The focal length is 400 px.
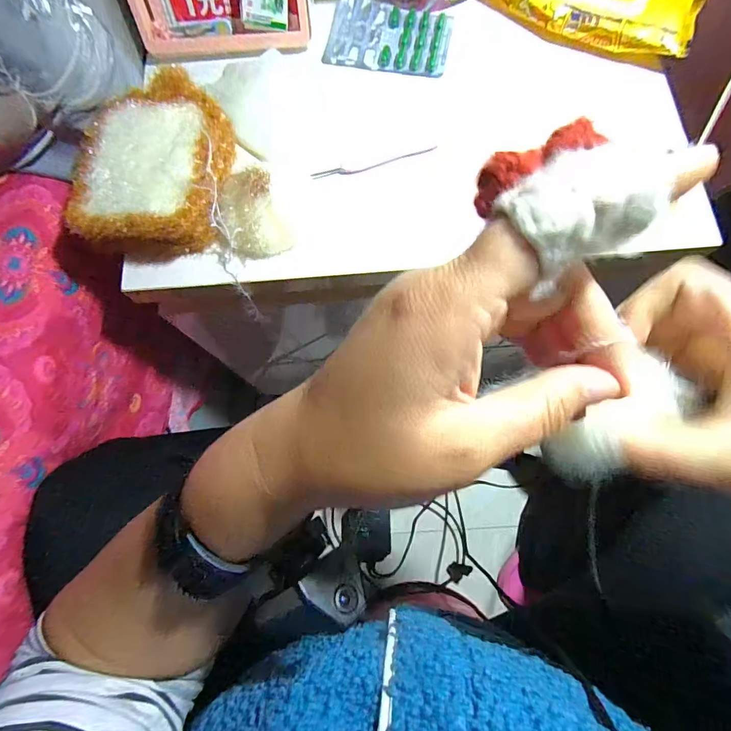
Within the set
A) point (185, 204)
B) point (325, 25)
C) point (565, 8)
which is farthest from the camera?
point (325, 25)

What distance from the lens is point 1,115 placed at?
312 mm

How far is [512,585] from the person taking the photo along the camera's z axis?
2.233ft

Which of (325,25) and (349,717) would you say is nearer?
(349,717)

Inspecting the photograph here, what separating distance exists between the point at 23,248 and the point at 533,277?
1.410 feet

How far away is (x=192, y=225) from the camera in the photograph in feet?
1.047

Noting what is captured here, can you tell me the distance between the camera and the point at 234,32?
0.403 meters

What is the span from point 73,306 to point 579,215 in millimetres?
429

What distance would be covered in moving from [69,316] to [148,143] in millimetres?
171

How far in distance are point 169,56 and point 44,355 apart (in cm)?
32.0

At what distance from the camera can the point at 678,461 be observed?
164mm

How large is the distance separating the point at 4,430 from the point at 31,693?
20.1 cm

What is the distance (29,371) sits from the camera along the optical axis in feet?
1.109

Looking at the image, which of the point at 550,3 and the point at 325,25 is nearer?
the point at 550,3

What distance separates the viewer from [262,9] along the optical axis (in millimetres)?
382

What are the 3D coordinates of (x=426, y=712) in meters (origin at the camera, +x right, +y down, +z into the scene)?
(0.028, 0.156, 0.178)

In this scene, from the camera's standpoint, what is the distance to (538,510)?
70.9 centimetres

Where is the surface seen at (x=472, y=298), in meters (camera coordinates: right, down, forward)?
(0.030, -0.018, 0.111)

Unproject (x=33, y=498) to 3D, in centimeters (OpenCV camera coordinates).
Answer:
(-26.5, 10.7, 32.4)

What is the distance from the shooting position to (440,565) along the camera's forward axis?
70.8 centimetres

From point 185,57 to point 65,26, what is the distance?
0.129 meters

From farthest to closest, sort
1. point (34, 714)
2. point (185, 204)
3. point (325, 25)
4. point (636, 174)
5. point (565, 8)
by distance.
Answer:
point (325, 25)
point (565, 8)
point (185, 204)
point (34, 714)
point (636, 174)

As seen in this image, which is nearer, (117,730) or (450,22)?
(117,730)
